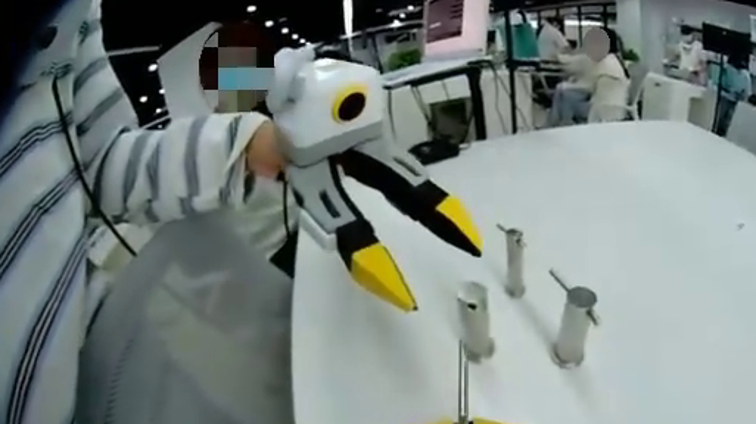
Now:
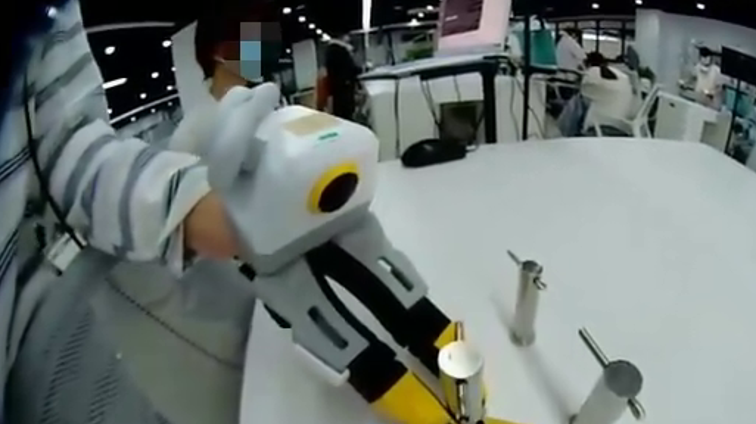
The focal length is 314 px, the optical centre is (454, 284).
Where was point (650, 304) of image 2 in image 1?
[620, 260]
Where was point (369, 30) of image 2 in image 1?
[352, 34]
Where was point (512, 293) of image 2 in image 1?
[503, 257]
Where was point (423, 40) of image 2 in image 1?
[407, 40]
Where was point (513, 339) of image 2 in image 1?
[508, 293]
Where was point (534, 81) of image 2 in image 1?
[519, 74]
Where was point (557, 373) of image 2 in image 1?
[544, 314]
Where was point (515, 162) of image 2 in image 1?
[504, 154]
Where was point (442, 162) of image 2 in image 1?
[439, 161]
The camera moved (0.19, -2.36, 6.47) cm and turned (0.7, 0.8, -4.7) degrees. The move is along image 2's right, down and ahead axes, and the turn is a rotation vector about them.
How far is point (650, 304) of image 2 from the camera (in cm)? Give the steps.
Match in image 1: (620, 260)
Lens distortion: too large to triangulate
Depth ≈ 23.0 cm
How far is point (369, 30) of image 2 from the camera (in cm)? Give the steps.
Match in image 1: (352, 34)
Lens distortion: too large to triangulate
Depth ≈ 375.4 cm
